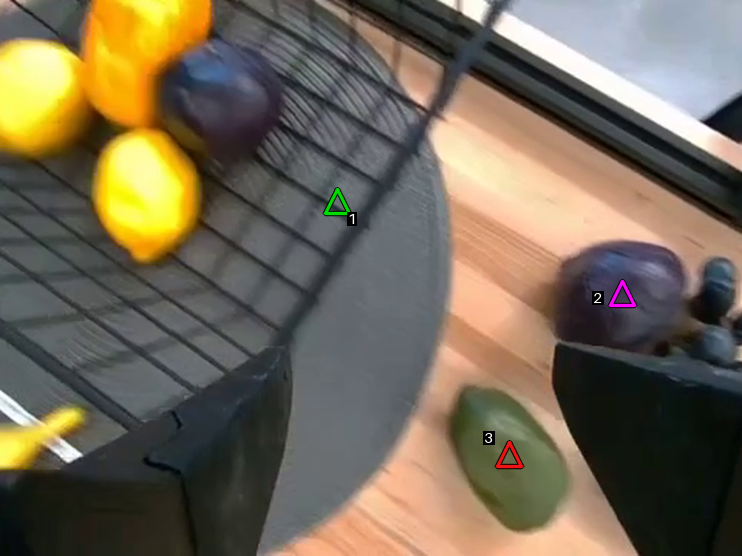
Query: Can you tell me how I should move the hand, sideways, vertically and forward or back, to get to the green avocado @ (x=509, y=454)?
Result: Right: 50 mm, down: 103 mm and forward: 94 mm
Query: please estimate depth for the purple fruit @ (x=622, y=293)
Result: 226 mm
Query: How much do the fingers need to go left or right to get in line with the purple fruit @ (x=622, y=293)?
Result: Right: 99 mm
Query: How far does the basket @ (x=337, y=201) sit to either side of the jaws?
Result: Left: 36 mm
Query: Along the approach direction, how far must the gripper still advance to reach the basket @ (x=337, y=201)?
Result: 198 mm
